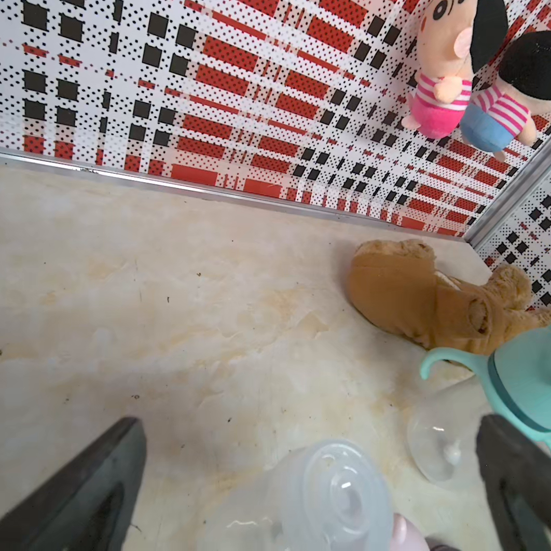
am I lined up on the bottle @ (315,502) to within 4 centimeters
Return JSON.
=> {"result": false}
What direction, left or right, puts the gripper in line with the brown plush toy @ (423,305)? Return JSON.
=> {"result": "right"}
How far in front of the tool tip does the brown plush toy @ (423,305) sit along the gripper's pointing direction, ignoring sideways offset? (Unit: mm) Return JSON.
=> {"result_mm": 280}
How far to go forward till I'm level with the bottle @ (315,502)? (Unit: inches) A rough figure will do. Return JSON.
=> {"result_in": 1}
